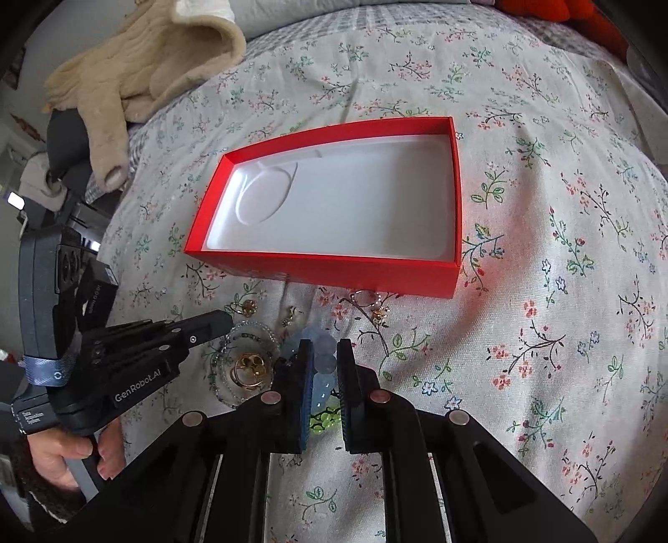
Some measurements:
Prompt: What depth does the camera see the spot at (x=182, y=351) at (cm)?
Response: approximately 14.5 cm

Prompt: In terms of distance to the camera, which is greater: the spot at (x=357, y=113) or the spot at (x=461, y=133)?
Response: the spot at (x=357, y=113)

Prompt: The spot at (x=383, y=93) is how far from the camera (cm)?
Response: approximately 22.7 cm

